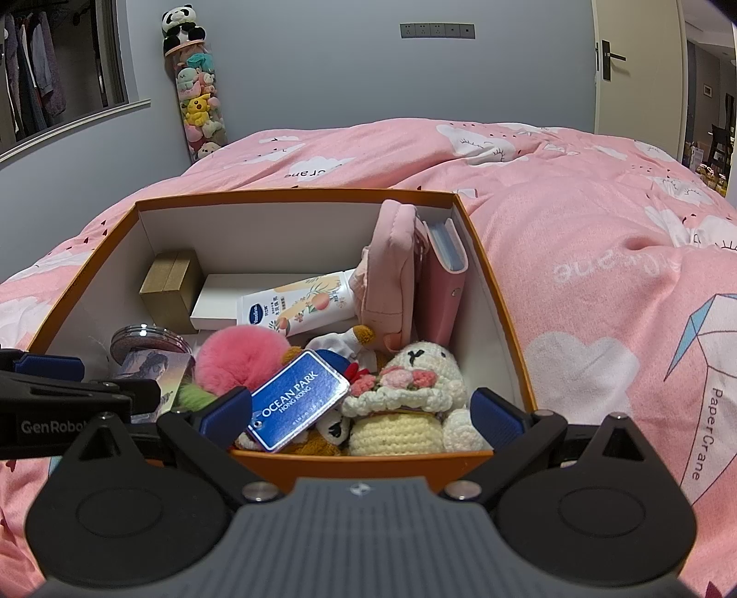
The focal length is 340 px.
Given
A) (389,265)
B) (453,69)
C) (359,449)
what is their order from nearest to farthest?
(359,449) → (389,265) → (453,69)

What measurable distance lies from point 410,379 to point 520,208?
218 mm

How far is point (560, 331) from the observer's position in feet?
0.64

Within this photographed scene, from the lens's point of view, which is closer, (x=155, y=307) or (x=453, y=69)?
(x=155, y=307)

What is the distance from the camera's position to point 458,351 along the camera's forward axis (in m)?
0.25

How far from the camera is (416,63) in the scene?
1578 millimetres

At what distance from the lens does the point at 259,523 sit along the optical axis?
0.04m

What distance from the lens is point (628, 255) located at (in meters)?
0.18

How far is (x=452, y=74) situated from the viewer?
1588 millimetres

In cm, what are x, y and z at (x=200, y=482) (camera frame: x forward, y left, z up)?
(5.4, 3.1, -3.3)

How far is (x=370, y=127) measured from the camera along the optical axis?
757mm

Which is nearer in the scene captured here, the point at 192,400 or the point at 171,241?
the point at 192,400

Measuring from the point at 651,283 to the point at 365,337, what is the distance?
0.21 m

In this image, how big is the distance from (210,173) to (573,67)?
2041mm

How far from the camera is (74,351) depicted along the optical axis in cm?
18.7

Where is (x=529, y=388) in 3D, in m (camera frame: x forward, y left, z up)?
(0.145, -0.077, -0.037)

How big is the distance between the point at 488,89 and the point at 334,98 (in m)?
0.91

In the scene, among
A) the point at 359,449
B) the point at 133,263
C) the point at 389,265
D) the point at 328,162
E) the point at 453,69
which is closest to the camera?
the point at 359,449

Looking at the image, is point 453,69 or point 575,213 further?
point 453,69

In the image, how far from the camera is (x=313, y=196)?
27.5cm

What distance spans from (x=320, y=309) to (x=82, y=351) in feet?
0.65

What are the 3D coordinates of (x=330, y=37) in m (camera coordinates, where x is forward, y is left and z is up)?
(1.518, 0.198, 1.558)

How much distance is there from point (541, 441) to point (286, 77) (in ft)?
7.24
